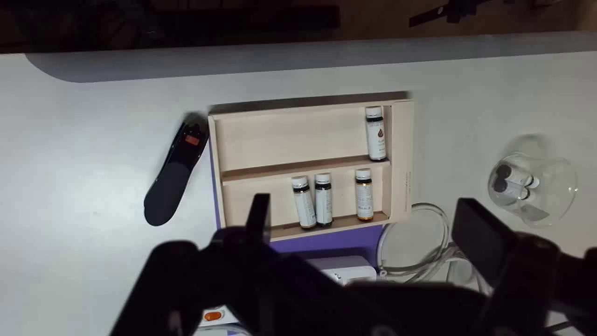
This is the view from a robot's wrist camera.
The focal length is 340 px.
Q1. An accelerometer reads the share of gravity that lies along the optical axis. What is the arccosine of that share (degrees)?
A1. 20 degrees

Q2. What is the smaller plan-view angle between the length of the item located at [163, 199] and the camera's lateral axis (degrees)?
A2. 61 degrees

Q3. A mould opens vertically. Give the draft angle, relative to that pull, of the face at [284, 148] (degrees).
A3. 89 degrees

